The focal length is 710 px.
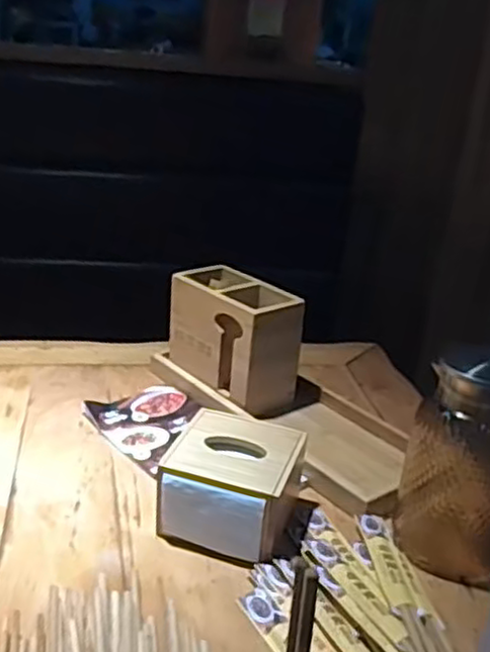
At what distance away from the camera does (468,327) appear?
174.7cm

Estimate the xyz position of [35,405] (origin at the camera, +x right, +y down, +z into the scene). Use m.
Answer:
(-0.272, 0.104, 0.912)

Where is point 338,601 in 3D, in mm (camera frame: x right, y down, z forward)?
(81, 240, 609)

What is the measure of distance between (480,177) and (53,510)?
1.27m

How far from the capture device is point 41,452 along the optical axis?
31.90 inches

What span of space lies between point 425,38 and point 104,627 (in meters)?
1.56

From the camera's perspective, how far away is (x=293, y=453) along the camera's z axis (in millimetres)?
707

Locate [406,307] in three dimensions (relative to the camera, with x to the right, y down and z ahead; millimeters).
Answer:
(410, -46, 1800)

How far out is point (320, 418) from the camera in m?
0.94

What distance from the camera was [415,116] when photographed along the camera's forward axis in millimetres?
1748

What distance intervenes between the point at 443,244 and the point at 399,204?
243 mm

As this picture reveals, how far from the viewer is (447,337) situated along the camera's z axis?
1734 millimetres

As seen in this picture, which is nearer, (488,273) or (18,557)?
(18,557)

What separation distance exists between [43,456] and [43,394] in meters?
0.15

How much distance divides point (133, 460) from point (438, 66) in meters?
1.28

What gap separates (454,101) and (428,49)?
0.17m

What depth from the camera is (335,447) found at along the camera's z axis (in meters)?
0.87

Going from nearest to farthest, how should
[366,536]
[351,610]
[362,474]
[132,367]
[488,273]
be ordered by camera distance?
[351,610] → [366,536] → [362,474] → [132,367] → [488,273]

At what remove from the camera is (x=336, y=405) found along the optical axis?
38.29 inches

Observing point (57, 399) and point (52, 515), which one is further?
point (57, 399)

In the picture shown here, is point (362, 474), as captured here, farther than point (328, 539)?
Yes

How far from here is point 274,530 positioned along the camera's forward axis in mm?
669

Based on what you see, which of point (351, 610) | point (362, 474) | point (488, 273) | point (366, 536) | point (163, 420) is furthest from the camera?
point (488, 273)
